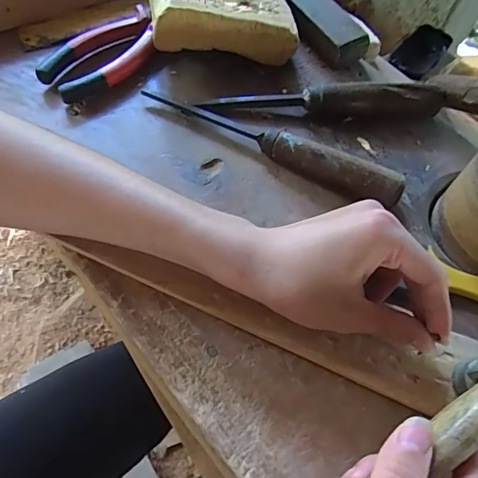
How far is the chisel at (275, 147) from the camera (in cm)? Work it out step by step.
Opposite edges: (141, 93), (404, 187)
Physical size ≈ 23.9 cm
Apparent size = √((404 - 141)² + (187 - 93)²) = 279 px
Focal length ≈ 430 px
Distance = focal length × physical size / apparent size = 430 × 23.9 / 279 = 36.8 cm
